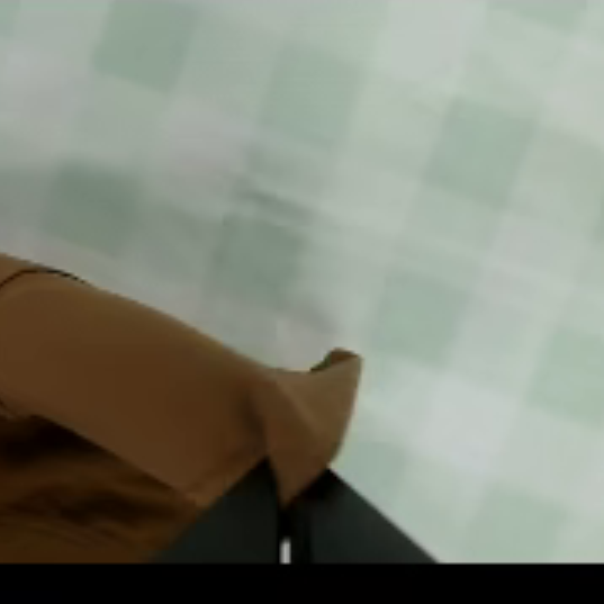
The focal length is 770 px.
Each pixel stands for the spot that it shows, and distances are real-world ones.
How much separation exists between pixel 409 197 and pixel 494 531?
6.31 inches

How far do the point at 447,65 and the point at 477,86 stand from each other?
0.02m

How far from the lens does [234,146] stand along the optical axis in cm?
34.5

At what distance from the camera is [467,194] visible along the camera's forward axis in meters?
0.34

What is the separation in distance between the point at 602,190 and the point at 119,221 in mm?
214

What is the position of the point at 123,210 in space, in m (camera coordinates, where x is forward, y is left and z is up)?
(0.351, 0.081, 0.042)

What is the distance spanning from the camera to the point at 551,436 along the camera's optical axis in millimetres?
354

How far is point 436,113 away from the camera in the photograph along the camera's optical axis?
33.9 centimetres

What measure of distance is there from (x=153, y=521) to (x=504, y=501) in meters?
0.16

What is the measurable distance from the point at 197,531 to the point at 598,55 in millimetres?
282

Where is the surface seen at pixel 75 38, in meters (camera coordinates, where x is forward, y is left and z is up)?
(0.342, 0.100, 0.116)

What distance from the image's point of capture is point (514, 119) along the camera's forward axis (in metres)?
0.34

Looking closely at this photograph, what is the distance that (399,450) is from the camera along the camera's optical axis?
14.15 inches

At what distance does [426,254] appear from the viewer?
1.139 feet

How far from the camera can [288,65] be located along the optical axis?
1.114 feet

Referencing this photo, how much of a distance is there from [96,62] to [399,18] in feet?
0.44

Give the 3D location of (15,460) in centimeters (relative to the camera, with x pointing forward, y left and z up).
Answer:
(33.2, 12.5, -6.9)

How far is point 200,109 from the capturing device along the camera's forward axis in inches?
13.53
